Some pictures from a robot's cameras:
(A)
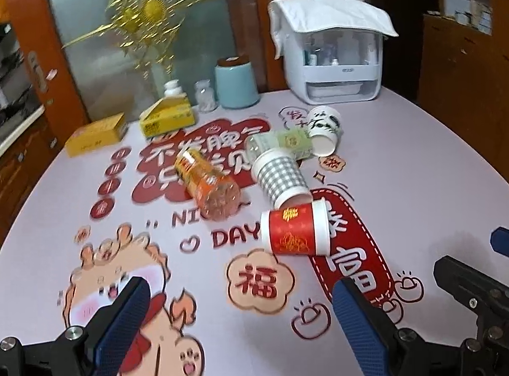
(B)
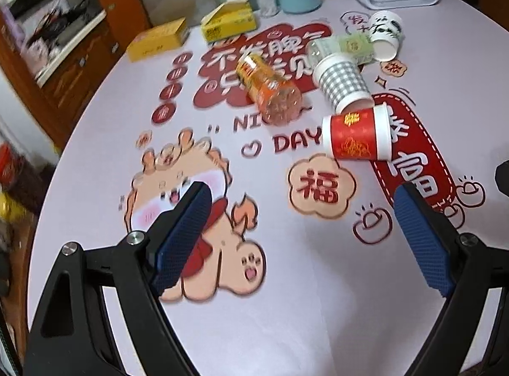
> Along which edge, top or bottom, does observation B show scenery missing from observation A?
Bottom
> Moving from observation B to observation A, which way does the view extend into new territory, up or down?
Up
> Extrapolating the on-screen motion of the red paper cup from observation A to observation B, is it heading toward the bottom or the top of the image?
The top
